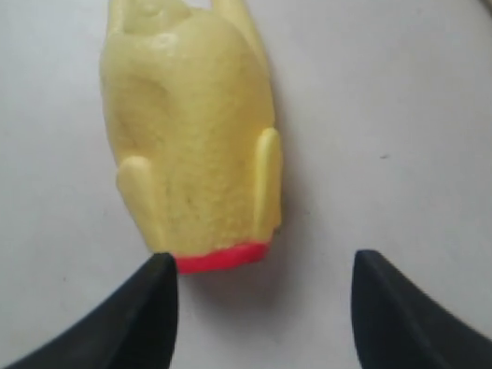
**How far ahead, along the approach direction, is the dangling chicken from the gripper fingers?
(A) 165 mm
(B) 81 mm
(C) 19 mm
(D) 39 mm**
(B)

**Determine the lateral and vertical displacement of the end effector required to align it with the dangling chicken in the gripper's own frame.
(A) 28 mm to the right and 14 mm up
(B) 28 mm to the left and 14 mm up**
(B)

